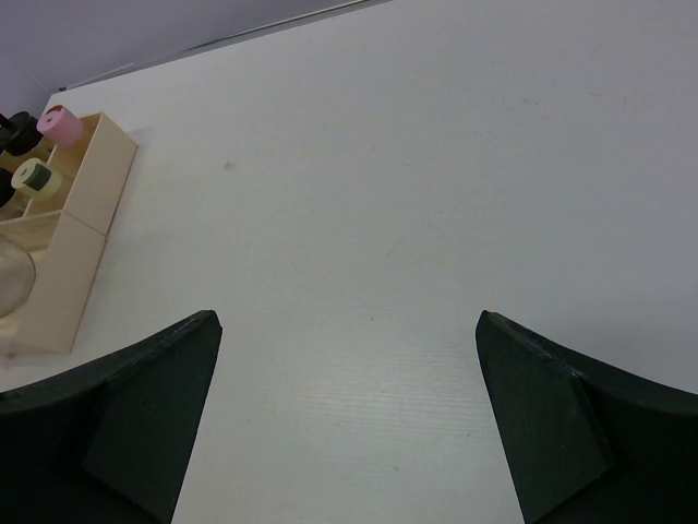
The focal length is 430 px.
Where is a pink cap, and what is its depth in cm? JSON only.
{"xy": [59, 124], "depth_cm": 56.2}
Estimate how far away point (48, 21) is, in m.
0.74
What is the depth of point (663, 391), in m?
0.08
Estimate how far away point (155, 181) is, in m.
0.61
